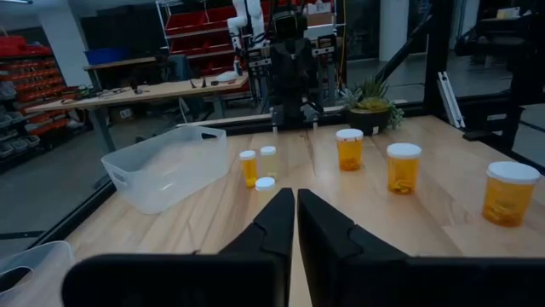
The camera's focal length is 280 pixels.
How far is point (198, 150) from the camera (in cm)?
57.5
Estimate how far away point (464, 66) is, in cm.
486.0
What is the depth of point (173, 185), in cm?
46.0
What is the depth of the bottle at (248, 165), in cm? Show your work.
Actual span: about 6.4 cm
Edges: (246, 151), (251, 186)
Span in pixels = sqrt((251 - 246)^2 + (186 - 151)^2) = 35 px
Depth = focal length * actual span / span in pixels = 280 * 6.4 / 35 = 51.2 cm
